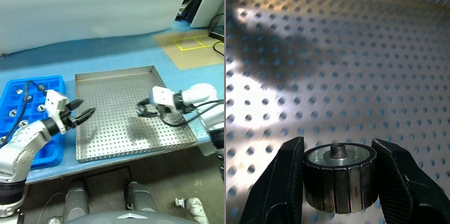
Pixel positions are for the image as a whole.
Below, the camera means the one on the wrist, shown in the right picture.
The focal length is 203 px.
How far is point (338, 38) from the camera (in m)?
0.239
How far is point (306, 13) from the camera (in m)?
0.239
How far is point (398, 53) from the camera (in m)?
0.259
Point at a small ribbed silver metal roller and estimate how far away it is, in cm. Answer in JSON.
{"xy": [338, 177], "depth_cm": 7.5}
